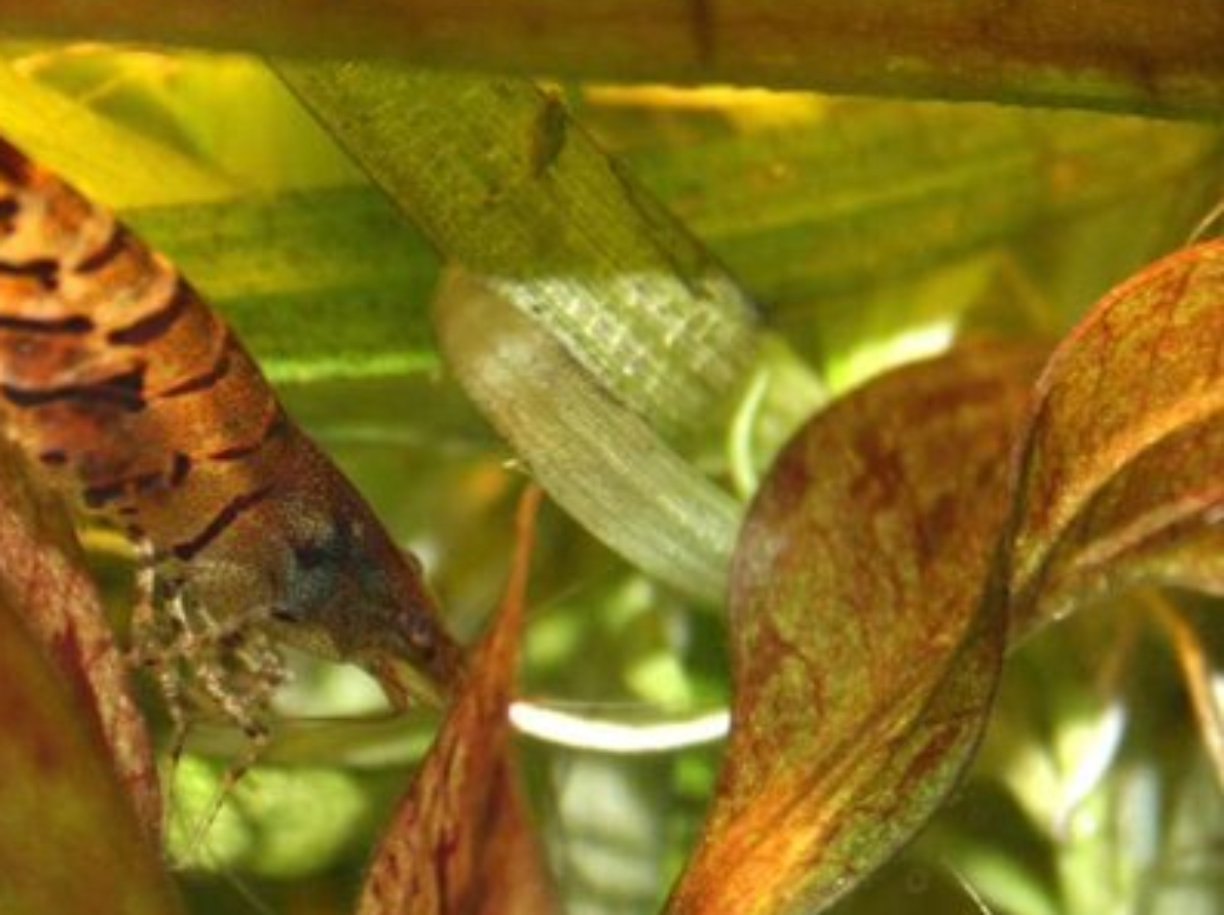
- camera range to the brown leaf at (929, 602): 0.084 meters
